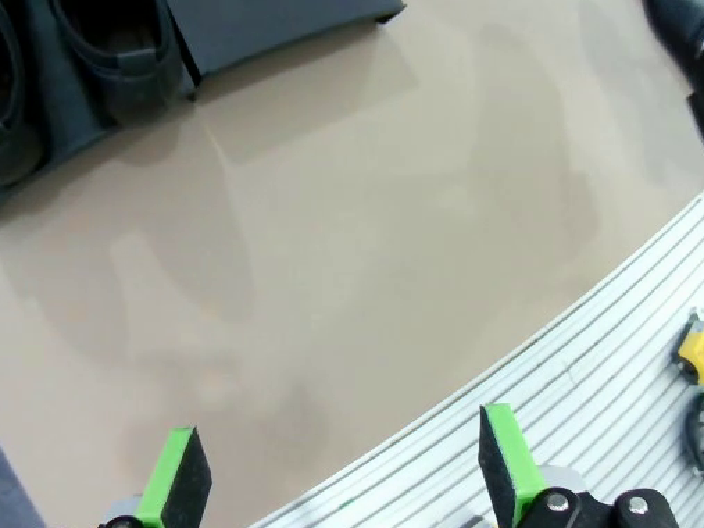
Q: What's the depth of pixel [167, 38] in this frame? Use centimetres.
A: That's 28.5 centimetres.
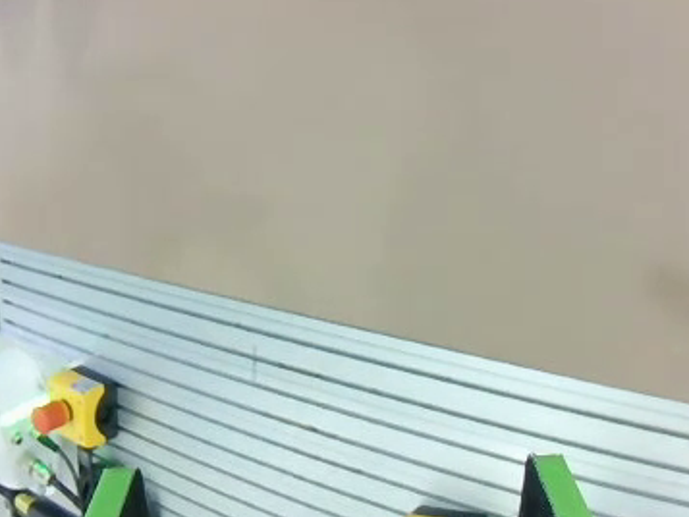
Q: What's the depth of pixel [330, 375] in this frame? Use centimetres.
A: That's 67.2 centimetres.
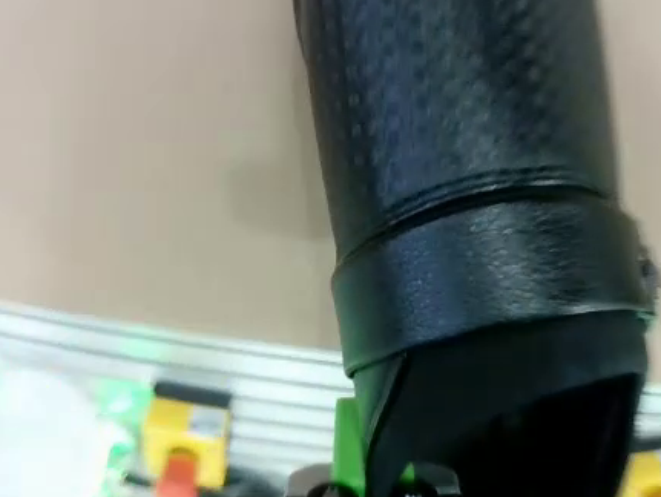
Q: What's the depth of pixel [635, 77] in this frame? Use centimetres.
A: That's 19.9 centimetres.
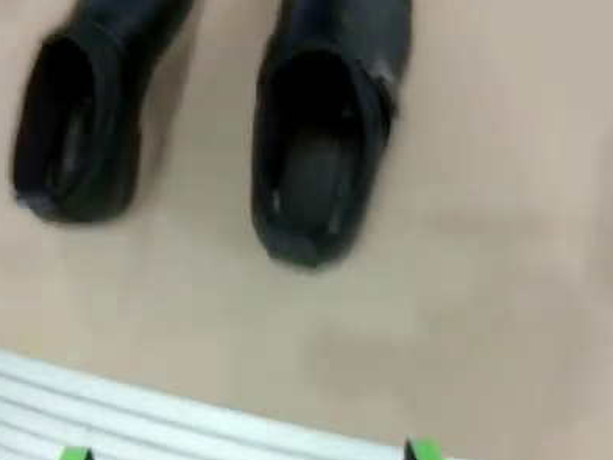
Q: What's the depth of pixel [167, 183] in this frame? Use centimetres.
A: That's 40.2 centimetres.
